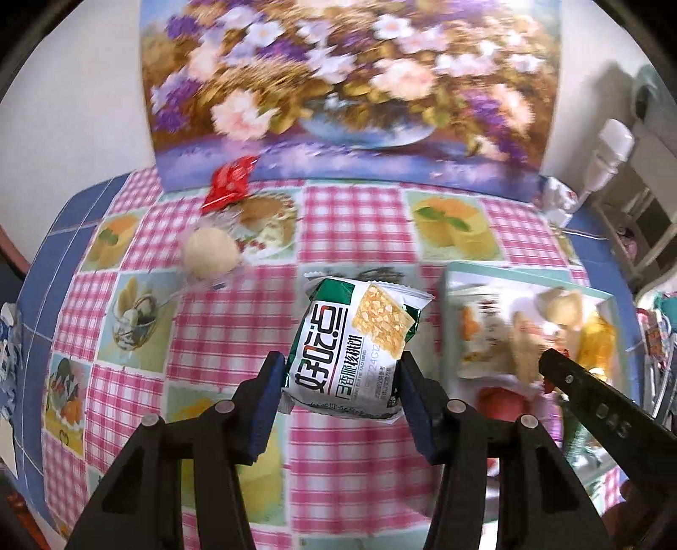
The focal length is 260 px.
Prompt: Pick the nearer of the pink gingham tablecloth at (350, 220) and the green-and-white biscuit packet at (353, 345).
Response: The green-and-white biscuit packet.

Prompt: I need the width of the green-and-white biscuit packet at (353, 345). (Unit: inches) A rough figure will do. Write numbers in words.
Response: Two inches.

